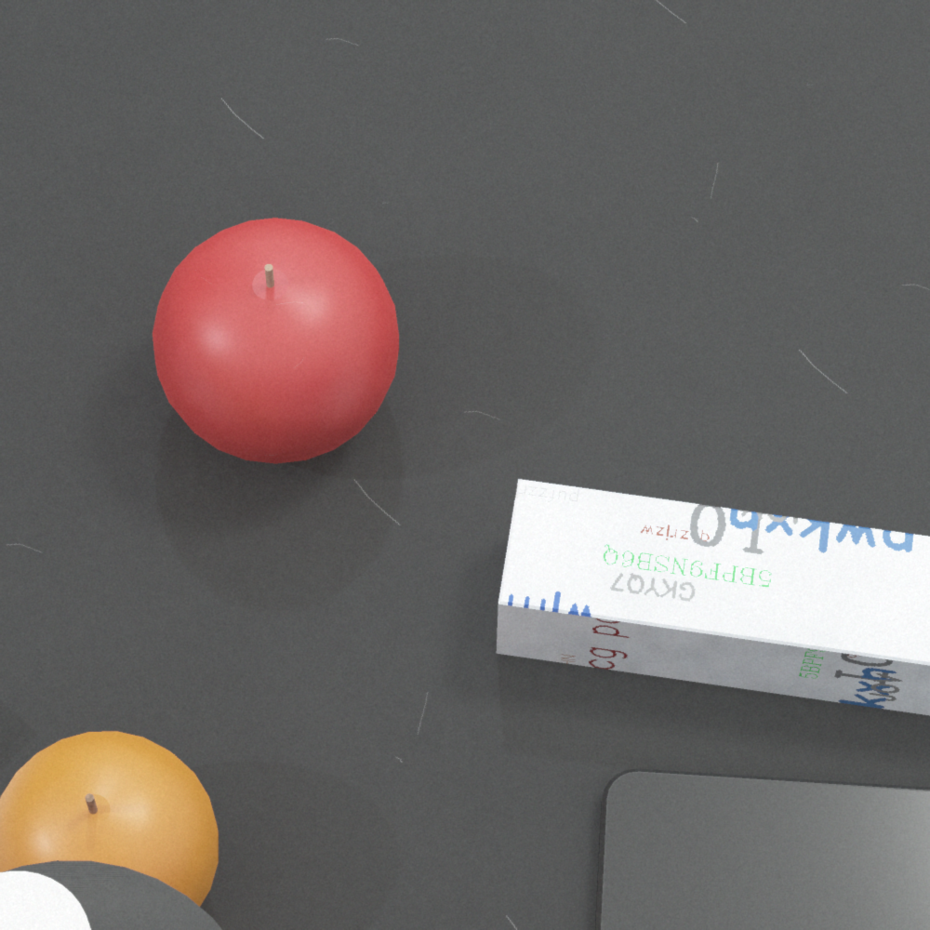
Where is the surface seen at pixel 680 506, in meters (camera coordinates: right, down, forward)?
(0.066, 0.013, 0.908)

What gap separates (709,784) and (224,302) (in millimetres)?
207

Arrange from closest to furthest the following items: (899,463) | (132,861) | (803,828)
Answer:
(132,861) < (803,828) < (899,463)

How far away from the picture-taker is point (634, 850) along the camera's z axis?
2.925ft

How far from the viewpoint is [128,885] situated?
637 mm

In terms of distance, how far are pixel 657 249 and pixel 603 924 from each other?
238mm

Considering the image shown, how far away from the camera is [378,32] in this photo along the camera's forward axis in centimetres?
103.2

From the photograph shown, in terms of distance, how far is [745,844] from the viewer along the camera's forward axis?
0.893m

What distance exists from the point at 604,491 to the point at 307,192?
16.7 centimetres

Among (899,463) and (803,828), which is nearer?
(803,828)

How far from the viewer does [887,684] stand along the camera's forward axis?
0.903m

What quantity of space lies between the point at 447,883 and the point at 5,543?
0.180 m

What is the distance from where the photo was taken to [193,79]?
102.3 cm

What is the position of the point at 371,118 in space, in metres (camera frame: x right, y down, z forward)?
(-0.032, -0.118, 1.016)

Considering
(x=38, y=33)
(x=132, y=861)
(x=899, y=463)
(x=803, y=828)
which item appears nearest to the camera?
(x=132, y=861)

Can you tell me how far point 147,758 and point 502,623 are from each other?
120 millimetres

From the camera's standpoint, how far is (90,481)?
95.4 centimetres

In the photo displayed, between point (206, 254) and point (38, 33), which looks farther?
point (38, 33)

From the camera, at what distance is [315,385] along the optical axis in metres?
0.905

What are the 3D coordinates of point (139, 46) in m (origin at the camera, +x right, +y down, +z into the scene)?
(-0.112, -0.145, 1.029)

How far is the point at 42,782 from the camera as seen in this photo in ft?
2.783

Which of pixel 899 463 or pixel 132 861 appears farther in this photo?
pixel 899 463

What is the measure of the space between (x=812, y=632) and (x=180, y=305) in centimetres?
21.7
